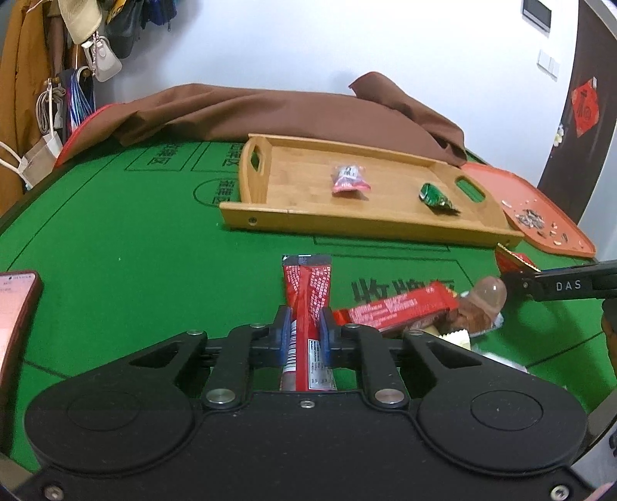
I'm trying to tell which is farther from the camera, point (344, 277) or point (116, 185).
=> Point (116, 185).
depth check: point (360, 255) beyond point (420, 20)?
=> Nope.
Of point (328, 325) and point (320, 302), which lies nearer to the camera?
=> Point (328, 325).
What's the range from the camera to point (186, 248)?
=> Approx. 24.4 cm.
